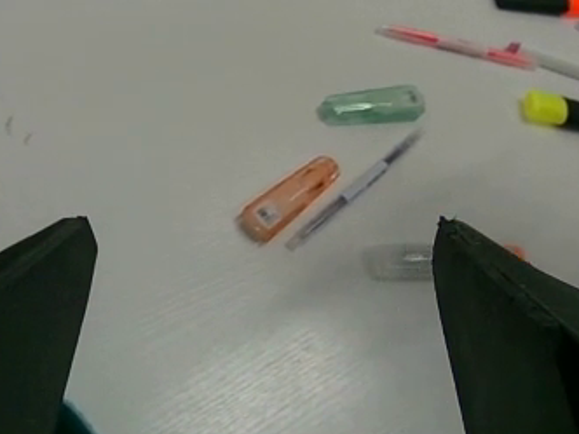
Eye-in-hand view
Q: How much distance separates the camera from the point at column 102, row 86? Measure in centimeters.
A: about 48.1cm
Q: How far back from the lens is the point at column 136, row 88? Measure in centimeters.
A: about 48.8cm
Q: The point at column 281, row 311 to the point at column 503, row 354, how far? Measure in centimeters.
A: about 34.5cm
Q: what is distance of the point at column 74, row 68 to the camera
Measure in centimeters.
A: about 48.2cm
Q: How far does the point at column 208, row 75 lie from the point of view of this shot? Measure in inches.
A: about 20.1in
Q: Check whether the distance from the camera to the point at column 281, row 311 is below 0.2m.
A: no
